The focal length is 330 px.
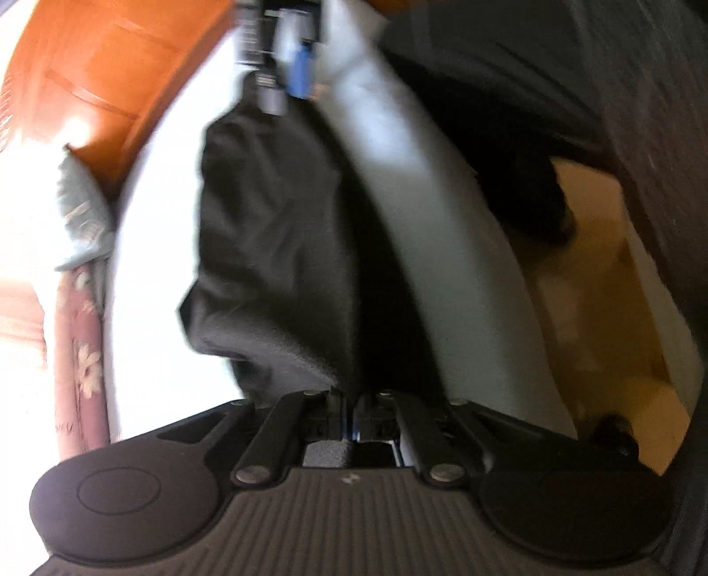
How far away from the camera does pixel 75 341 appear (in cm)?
77.6

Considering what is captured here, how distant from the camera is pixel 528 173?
1.265 ft

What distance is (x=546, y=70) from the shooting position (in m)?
0.183

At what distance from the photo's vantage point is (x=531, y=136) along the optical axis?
0.837 ft

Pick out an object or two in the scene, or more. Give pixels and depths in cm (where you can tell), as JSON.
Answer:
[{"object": "grey-green pillow", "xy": [82, 221], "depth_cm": 76.1}, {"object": "orange wooden headboard", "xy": [110, 66]}]

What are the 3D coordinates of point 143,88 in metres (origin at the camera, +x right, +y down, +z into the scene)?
(-0.559, -0.567, 0.621)

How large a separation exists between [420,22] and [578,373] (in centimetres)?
59.2

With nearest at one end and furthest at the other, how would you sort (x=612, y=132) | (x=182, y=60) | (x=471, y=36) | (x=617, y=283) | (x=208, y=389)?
(x=612, y=132)
(x=471, y=36)
(x=208, y=389)
(x=617, y=283)
(x=182, y=60)

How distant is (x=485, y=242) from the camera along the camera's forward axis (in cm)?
21.5

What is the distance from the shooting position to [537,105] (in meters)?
0.213

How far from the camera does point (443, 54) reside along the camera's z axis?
237 mm

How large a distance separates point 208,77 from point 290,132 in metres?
0.469

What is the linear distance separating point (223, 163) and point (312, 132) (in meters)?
0.153

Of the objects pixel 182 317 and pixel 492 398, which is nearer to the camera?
pixel 492 398

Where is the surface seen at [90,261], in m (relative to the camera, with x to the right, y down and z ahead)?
(-0.897, -0.132, 0.869)

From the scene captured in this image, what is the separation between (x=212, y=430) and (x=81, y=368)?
1071 mm

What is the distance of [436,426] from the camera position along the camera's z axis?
79 millimetres

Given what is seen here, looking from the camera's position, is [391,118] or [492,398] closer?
[492,398]
